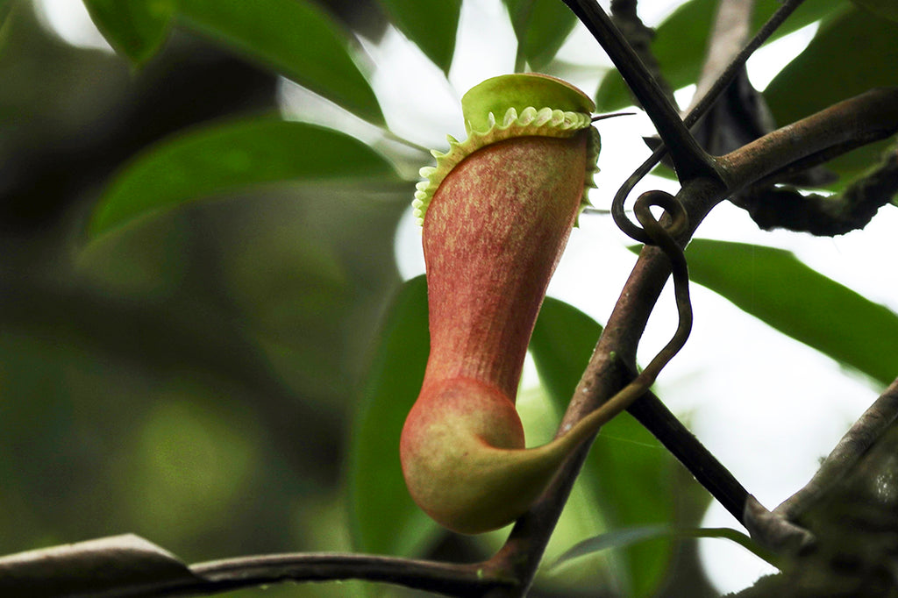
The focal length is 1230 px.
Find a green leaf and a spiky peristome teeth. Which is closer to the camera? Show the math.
Green leaf: at (231, 166), depth: about 50.7 cm
Spiky peristome teeth: at (501, 133), depth: about 33.1 cm
Comparison: 33.1 < 50.7
Answer: spiky peristome teeth
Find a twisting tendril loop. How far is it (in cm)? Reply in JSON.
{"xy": [674, 259], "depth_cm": 28.9}
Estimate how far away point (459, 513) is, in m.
0.271
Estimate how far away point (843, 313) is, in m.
0.438
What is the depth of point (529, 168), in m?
0.325
